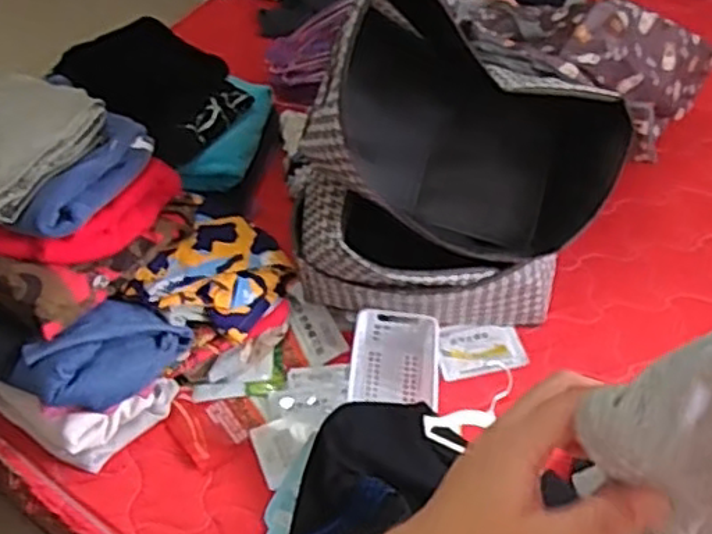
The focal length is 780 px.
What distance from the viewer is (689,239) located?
138.5 centimetres

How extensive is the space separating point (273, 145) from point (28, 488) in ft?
2.381

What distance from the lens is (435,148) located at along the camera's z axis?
3.956 feet

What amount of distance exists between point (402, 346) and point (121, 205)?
483 mm

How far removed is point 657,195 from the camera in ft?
4.779

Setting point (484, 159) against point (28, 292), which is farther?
point (484, 159)

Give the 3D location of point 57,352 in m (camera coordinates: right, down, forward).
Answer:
(-0.415, 0.117, 1.064)

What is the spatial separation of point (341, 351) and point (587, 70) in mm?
574

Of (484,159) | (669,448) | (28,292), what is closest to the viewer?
(669,448)

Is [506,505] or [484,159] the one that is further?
[484,159]

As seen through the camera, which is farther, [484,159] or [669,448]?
[484,159]

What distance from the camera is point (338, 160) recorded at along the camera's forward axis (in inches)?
40.27

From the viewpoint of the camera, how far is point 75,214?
107.5 centimetres

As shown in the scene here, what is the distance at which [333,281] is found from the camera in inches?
46.46

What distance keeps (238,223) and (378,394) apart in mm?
355

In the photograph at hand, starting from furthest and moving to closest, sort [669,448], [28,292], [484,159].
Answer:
[484,159]
[28,292]
[669,448]

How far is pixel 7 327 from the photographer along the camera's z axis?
108.0 centimetres

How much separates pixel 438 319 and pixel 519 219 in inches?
7.76

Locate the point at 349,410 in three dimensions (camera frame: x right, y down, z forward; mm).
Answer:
(-12, 197, 1096)

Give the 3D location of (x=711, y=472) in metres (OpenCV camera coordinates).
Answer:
(0.144, 0.083, 0.337)

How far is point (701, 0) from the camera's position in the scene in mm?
1800

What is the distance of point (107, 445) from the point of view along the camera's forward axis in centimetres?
114.1

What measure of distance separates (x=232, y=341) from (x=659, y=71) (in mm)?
811
